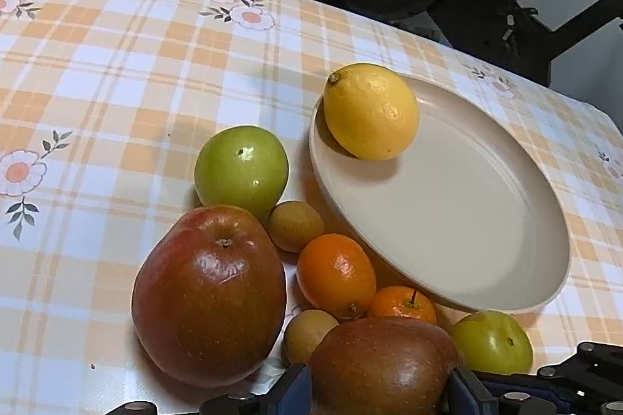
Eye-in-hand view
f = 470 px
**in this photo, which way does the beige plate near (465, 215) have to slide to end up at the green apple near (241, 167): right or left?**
left

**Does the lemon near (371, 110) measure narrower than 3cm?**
no

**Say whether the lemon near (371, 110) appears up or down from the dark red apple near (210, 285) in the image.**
up

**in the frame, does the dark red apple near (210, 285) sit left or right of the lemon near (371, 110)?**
left

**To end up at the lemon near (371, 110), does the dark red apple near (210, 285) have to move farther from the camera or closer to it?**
farther

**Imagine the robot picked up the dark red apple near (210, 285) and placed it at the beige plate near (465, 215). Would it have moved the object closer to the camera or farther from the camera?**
farther

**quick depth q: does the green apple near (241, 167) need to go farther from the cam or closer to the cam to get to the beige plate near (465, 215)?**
farther

